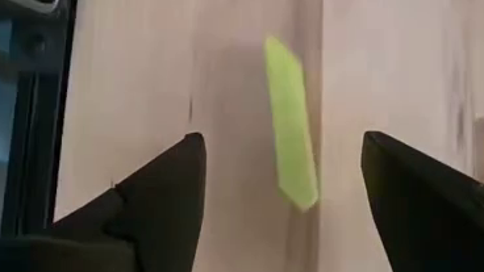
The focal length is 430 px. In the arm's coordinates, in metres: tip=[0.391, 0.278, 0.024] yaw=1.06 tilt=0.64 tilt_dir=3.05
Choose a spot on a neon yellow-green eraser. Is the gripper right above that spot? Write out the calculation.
Neon yellow-green eraser: pixel (290, 124)
Where the gripper would land: (307, 153)
Gap right in the image ≈ -0.005 m
Gap up in the image ≈ 0.009 m
Image right, in the arm's axes = (cos(yaw), sin(yaw)) = (cos(1.06), sin(1.06)) = (0.489, 0.872)
Image up, in the arm's axes = (-sin(yaw), cos(yaw)) = (-0.872, 0.489)
Move = gap right × image right + gap up × image up = -0.005 × (0.489, 0.872) + 0.009 × (-0.872, 0.489) = (-0.010, 0.000) m
Goal = tip + move = (0.391, 0.278) + (-0.010, 0.000) = (0.381, 0.278) m
Distance to move = √((-0.010)² + 0.000²) = 0.010 m
Lined up (within 0.02 m)? 0.010 < 0.02, so yes
